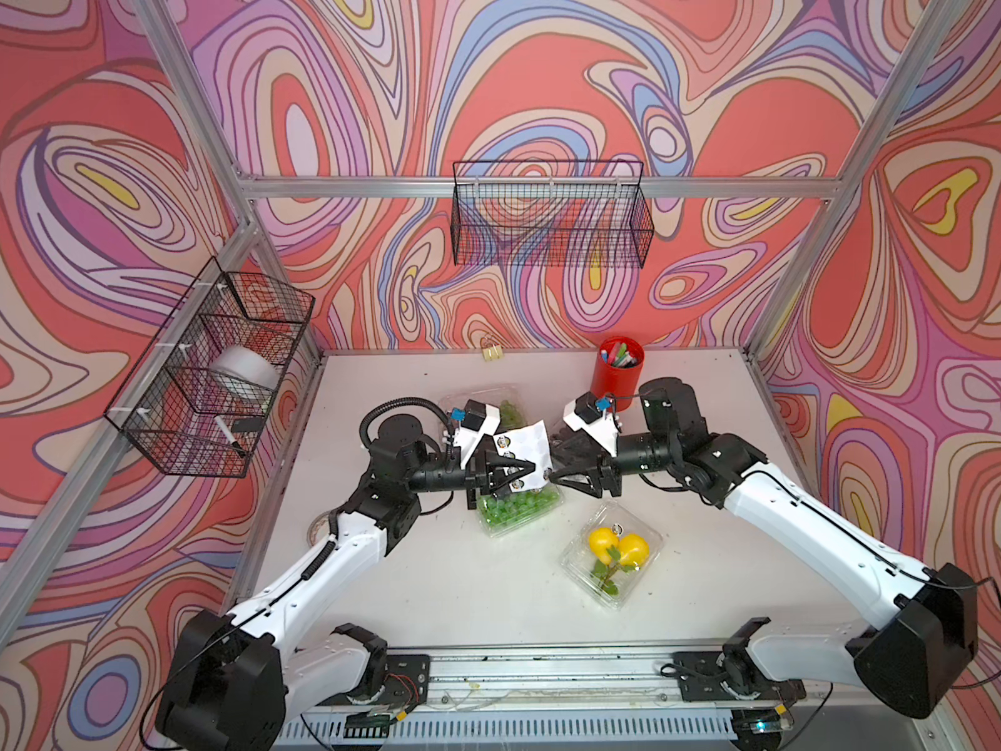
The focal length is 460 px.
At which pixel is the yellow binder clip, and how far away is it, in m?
(492, 352), 1.203 m
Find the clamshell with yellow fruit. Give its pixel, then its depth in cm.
(614, 553), 82.6 cm
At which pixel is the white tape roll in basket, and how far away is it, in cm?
(248, 365), 75.2 cm
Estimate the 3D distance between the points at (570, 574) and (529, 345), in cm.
62.6
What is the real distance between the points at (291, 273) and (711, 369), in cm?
107.3
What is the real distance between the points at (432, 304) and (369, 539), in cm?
73.8
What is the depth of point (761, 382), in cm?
122.9
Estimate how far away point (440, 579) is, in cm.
88.1
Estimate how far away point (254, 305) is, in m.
0.99
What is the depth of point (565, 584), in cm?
85.2
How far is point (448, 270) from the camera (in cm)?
107.9
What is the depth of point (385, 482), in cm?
61.8
